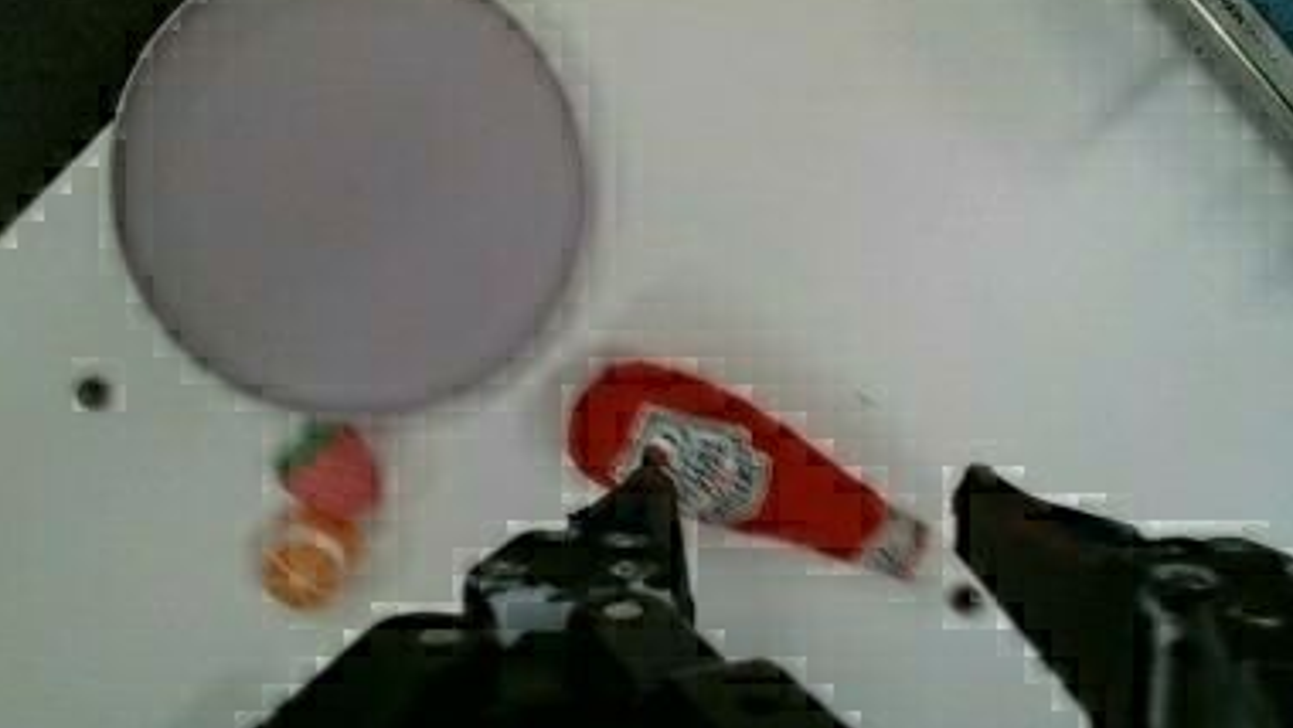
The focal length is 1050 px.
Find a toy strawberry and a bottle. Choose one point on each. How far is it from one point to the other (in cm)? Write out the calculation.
Toy strawberry: at (331, 471), depth ≈ 53.2 cm
Bottle: at (743, 471), depth ≈ 51.8 cm
Offset across the image ≈ 20.7 cm
Depth offset = 53.2 − 51.8 = 1.4 cm
Total distance = √(offset across the image² + depth offset²) = √(20.7² + 1.4²) = 20.7 cm
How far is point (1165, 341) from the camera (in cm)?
55.4
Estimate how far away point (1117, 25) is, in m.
0.558
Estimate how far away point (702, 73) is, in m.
0.555
